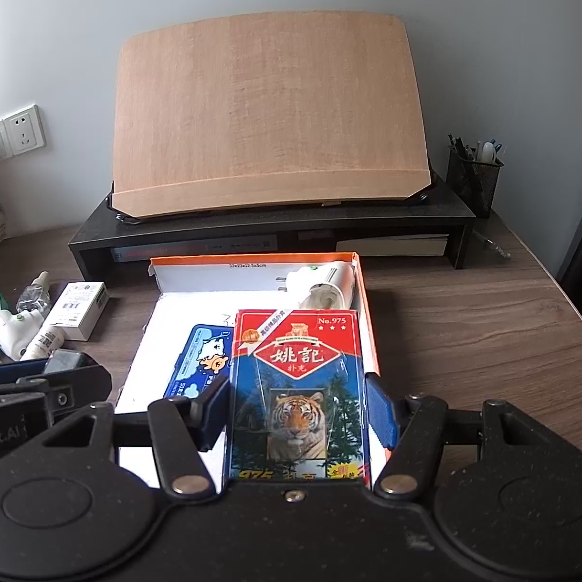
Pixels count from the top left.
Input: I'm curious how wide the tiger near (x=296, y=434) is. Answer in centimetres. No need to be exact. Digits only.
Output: 2
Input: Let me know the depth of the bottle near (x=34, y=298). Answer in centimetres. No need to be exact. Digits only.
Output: 37
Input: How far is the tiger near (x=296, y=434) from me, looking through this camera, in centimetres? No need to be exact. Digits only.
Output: 12
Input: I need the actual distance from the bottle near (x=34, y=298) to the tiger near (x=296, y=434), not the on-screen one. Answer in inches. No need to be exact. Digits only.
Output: 17
